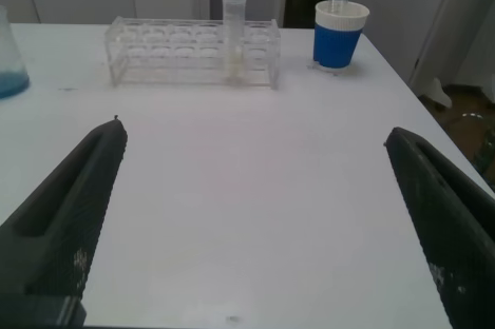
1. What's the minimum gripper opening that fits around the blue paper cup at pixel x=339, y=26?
around 64 mm
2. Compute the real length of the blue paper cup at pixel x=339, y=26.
around 91 mm
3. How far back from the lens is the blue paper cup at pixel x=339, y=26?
around 489 mm
